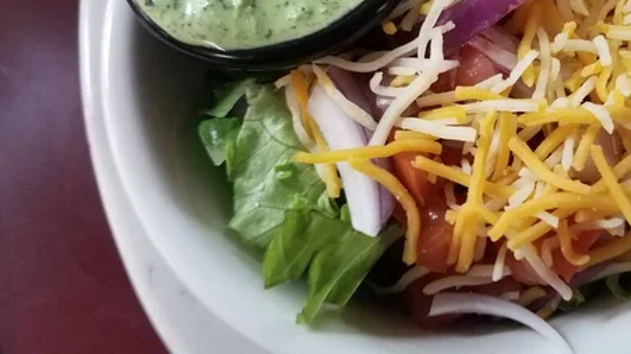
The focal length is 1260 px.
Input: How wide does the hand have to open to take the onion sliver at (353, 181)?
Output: 1.1 centimetres
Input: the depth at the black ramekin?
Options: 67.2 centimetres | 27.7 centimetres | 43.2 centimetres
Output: 27.7 centimetres
